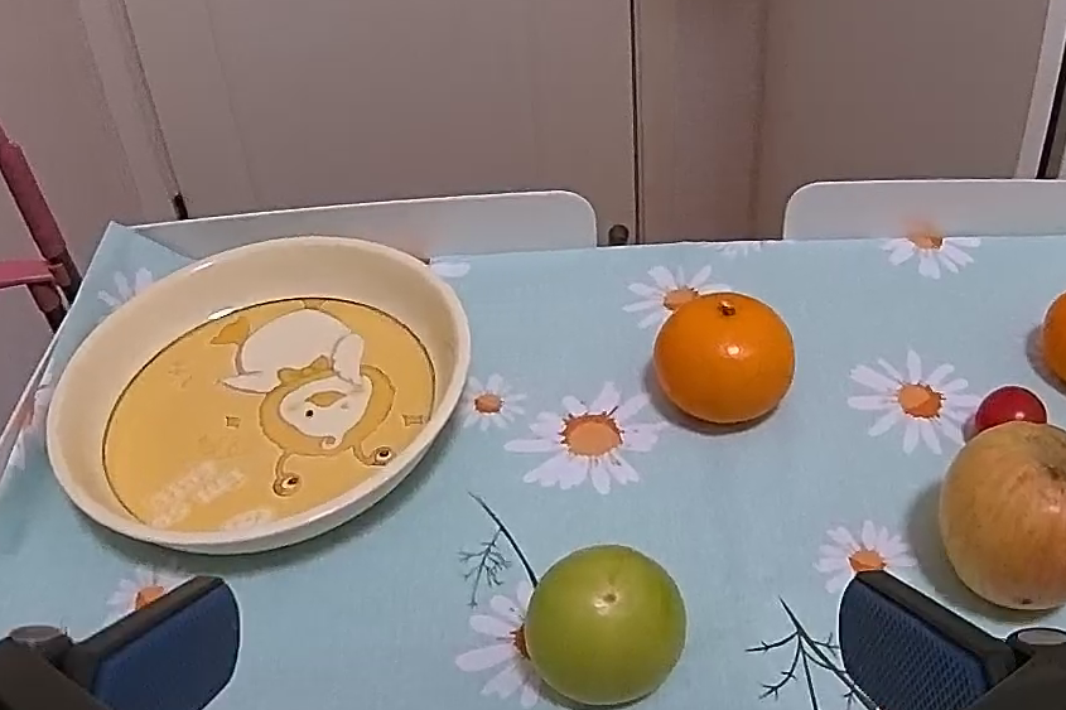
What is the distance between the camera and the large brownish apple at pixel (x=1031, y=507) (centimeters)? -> 28.9 centimeters
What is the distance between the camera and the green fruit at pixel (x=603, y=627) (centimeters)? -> 28.8 centimeters
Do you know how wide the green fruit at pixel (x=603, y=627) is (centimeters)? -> 5.2 centimeters
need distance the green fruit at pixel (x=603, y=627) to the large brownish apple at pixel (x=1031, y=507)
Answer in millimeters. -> 151 millimeters
